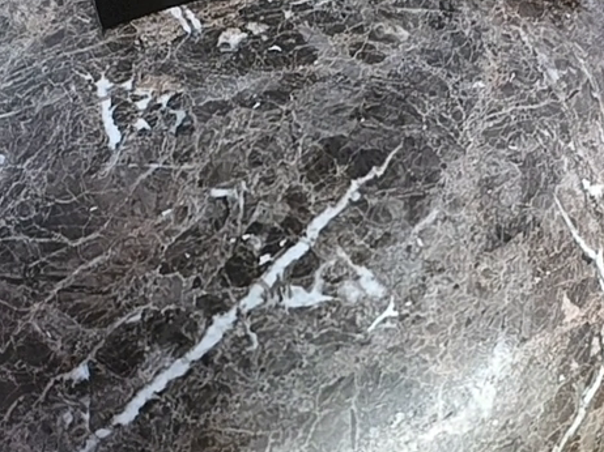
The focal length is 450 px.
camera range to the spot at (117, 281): 169 mm
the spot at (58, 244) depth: 168 mm
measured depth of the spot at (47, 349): 156 mm
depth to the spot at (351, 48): 221 mm
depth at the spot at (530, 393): 190 mm
